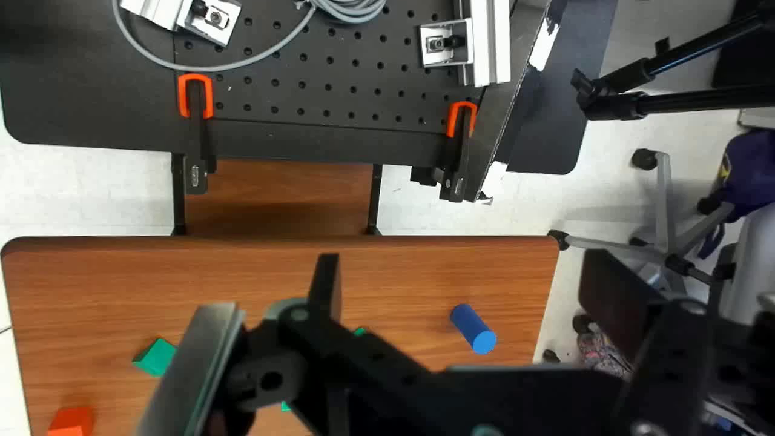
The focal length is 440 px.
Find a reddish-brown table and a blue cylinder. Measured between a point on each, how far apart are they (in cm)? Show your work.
Reddish-brown table: pixel (424, 272), depth ~ 52.3 cm
Blue cylinder: pixel (475, 330), depth ~ 50.7 cm
Gap across the image ~ 8.6 cm
Depth gap = 52.3 - 50.7 = 1.6 cm
Total distance = sqrt(gap across the image**2 + depth gap**2) = sqrt(8.6**2 + 1.6**2) = 8.7 cm
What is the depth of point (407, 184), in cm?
127.8
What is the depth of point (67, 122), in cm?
40.0
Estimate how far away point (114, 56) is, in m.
0.391
